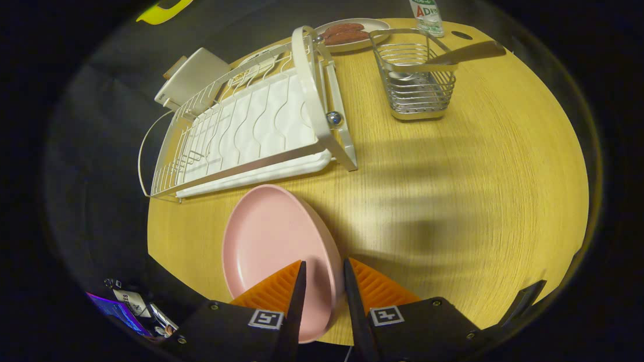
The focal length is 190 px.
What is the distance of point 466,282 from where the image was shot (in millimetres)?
117

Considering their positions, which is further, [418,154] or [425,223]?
[418,154]

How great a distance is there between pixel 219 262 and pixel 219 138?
0.289 metres

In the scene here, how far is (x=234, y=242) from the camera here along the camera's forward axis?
0.228 meters

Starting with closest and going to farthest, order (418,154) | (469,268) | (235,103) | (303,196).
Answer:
(469,268) < (418,154) < (303,196) < (235,103)

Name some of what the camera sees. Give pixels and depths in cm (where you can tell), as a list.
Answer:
- white wire dish rack (247, 127)
- wire cutlery basket (418, 78)
- small bottle (426, 10)
- round wooden table (468, 191): 15.1 cm

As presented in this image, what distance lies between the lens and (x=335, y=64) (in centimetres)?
29.9

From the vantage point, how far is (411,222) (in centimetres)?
16.8

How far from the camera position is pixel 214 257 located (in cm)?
26.3

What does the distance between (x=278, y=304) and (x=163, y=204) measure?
1.899ft

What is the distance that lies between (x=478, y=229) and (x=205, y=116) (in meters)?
0.586

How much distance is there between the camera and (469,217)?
14.2 cm

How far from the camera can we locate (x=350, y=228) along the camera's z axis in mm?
191

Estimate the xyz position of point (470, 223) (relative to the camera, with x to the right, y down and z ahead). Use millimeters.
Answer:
(145, 46, 139)

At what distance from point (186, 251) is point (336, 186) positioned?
1.183ft

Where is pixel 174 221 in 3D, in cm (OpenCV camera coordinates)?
(-37.4, 11.2, 36.4)

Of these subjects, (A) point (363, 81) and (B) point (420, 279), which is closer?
(B) point (420, 279)

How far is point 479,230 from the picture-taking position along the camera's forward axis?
13.2cm
